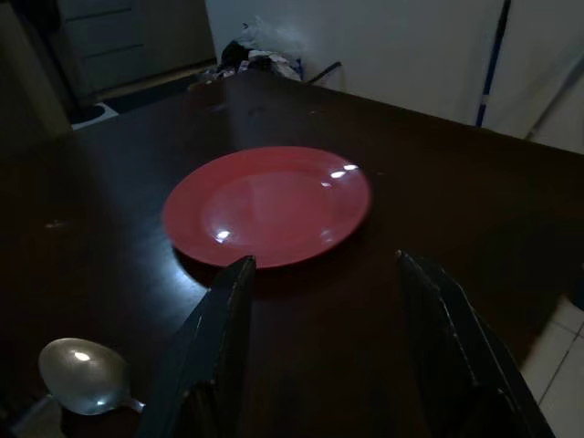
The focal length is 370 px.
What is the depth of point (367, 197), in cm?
34.6
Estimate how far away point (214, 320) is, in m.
0.077
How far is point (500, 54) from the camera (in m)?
1.070
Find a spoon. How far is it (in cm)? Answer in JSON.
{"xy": [84, 373], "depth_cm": 22.2}
